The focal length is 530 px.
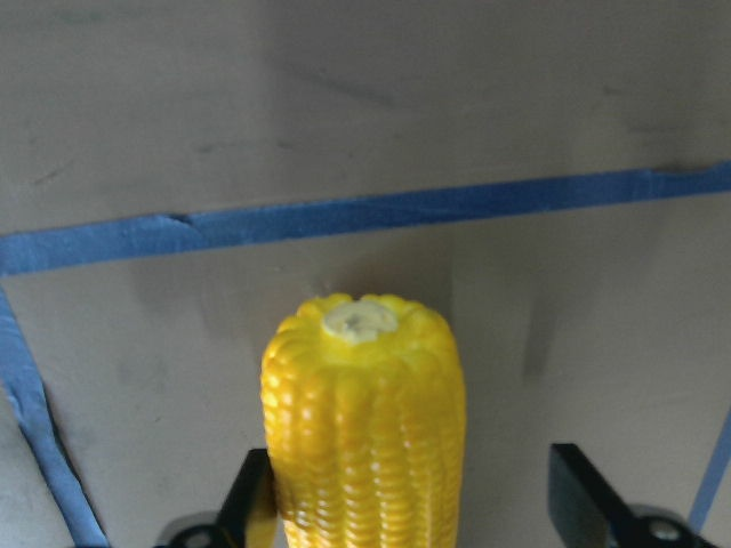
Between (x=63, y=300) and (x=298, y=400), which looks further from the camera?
(x=63, y=300)

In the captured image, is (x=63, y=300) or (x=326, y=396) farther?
(x=63, y=300)

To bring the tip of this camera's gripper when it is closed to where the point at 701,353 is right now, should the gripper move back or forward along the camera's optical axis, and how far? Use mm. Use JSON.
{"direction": "forward", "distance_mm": 26}

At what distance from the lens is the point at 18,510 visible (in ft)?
0.548

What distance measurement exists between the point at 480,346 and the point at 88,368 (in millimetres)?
115

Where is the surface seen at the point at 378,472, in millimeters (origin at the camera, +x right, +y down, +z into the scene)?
(2, 44, 116)

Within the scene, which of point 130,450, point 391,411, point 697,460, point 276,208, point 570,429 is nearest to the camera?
point 391,411

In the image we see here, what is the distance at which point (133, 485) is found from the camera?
17.0 cm

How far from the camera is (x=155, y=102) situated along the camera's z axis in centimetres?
11.8

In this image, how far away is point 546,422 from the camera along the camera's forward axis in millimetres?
190

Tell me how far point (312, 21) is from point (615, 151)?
8.7 centimetres

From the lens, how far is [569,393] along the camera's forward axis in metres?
0.184

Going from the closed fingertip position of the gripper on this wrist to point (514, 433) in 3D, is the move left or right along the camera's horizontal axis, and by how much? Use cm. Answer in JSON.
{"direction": "right", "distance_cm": 4.0}

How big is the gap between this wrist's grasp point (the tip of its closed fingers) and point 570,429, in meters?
0.070

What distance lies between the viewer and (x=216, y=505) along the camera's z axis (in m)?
0.181

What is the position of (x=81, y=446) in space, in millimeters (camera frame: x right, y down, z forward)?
(-87, 53, 159)

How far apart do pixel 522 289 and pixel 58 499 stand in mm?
160

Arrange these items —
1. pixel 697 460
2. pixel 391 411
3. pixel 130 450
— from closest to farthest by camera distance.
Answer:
pixel 391 411 < pixel 130 450 < pixel 697 460

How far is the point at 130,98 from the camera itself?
0.383ft

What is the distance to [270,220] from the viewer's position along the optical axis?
136 mm

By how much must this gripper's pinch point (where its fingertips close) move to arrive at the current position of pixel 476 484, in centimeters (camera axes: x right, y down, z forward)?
(2.8, 2.1, 3.9)

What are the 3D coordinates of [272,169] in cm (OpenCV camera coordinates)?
(-2.4, -2.5, 13.0)

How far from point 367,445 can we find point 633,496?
164mm

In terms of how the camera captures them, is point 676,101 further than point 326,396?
Yes

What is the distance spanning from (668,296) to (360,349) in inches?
4.46

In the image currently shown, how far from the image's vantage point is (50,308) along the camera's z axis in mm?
137

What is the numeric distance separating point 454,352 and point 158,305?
79mm
